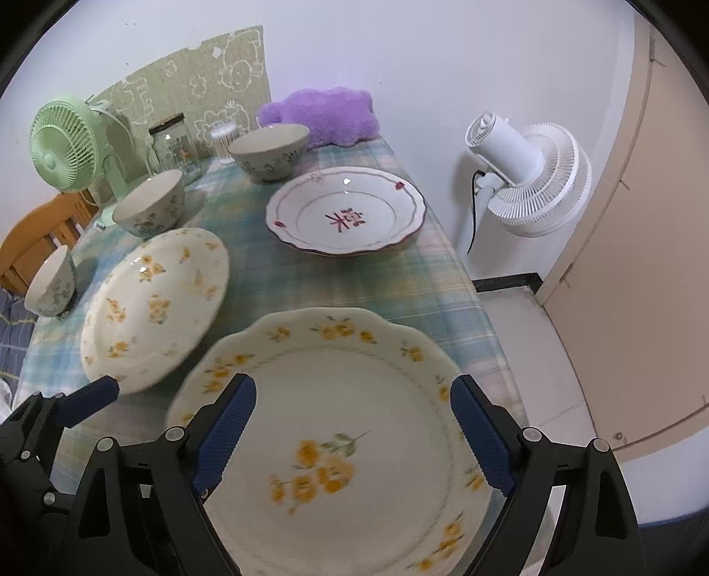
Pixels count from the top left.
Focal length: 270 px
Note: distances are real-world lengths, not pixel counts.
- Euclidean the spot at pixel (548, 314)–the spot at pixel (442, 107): 103.9 centimeters.
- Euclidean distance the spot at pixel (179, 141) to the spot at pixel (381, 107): 41.8 centimeters.
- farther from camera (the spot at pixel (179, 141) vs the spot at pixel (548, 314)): The spot at pixel (548, 314).
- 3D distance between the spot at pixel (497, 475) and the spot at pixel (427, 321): 17.3 centimeters.
